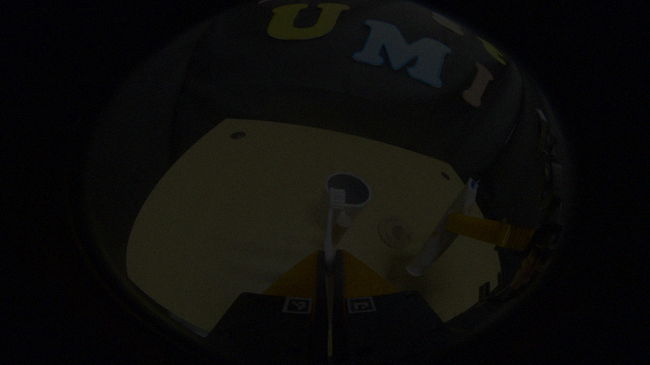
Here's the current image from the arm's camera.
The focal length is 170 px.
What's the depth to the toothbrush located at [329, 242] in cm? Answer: 14.6 cm
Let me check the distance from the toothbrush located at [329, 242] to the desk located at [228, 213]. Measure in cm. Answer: 22.6 cm
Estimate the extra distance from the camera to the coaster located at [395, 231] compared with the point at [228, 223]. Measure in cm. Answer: 6.1 cm
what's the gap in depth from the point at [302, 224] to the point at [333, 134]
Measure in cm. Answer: 33.3 cm
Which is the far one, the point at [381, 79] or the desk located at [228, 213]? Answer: the point at [381, 79]
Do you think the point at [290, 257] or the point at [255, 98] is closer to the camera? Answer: the point at [290, 257]
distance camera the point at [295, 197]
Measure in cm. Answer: 33.5 cm
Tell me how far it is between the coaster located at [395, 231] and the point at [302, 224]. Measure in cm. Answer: 19.7 cm
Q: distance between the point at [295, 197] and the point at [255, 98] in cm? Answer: 59.0 cm
